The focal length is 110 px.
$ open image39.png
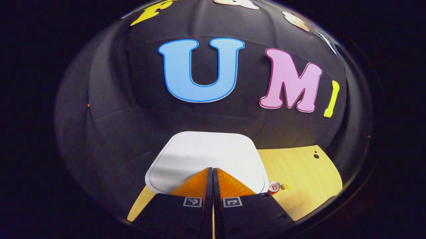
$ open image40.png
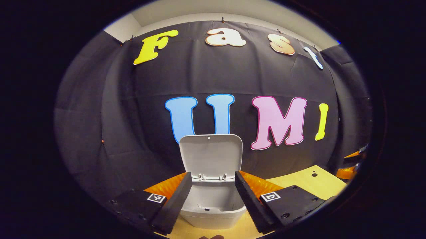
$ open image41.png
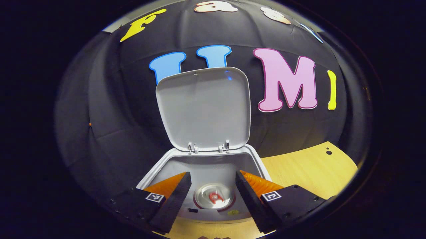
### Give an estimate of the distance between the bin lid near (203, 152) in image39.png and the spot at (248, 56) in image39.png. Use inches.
16.4 inches

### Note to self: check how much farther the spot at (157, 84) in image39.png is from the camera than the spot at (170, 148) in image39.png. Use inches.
7.1 inches

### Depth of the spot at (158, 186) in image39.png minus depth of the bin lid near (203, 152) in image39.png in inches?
-3.7 inches

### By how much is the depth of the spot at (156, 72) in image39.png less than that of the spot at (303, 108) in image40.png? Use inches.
3.4 inches

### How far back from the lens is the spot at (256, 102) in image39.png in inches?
16.8 inches

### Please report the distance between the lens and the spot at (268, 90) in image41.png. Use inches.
14.4 inches

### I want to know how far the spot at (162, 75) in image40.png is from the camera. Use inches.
18.9 inches

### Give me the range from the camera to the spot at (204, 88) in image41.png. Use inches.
7.5 inches

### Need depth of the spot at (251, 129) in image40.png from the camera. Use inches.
19.9 inches

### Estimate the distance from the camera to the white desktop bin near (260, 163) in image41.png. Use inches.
7.1 inches

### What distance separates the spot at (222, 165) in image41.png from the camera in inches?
11.1 inches

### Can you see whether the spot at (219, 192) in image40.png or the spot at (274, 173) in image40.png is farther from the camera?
the spot at (274, 173) in image40.png

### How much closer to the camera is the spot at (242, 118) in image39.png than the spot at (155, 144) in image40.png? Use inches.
2.9 inches

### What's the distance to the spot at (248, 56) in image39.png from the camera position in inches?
12.9 inches

